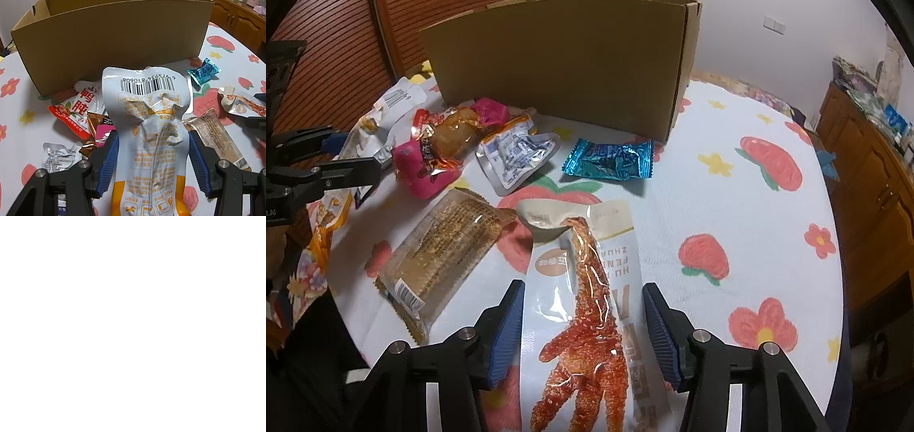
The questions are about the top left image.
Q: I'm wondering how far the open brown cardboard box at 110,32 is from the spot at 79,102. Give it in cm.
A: 10.1 centimetres
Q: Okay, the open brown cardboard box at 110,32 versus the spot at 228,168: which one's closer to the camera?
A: the spot at 228,168
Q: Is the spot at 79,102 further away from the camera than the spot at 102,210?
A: yes
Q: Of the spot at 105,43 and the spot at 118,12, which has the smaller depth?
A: the spot at 118,12
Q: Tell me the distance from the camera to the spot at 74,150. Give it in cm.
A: 15.8 centimetres
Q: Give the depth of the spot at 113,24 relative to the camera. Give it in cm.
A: 17.5 centimetres
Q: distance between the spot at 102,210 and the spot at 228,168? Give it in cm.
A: 13.1 centimetres
